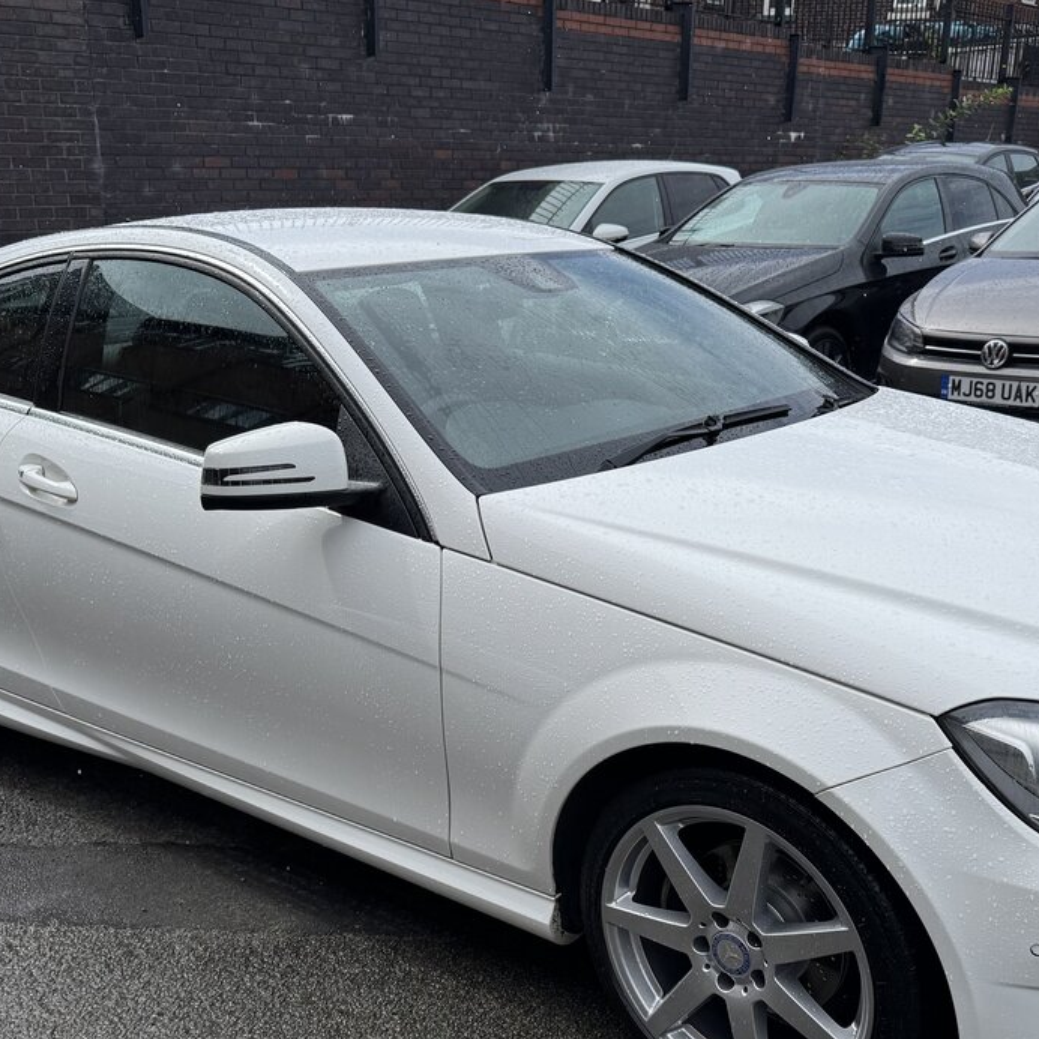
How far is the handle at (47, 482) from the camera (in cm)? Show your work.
Endpoints: (18, 472), (77, 495)
True size ≈ 13.8 cm
Size in pixels = √((77 - 18)² + (495 - 472)²) = 63 px
Focal length ≈ 1330 px
Distance = focal length · true size / size in pixels = 1330 · 13.8 / 63 = 291.3 cm
